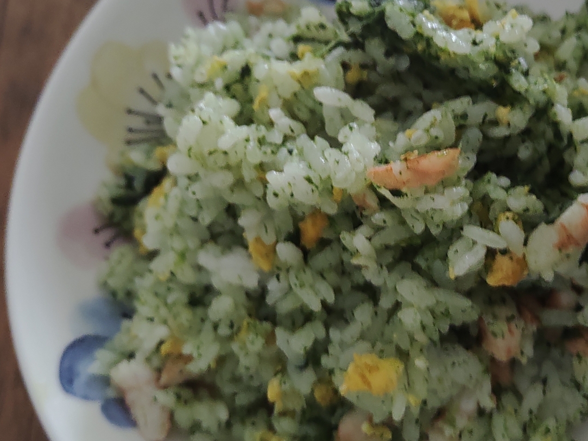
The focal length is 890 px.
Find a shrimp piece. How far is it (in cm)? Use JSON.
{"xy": [416, 170], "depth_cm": 21.2}
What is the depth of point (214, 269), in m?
0.244
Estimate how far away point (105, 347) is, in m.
0.267
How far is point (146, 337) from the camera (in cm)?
25.4
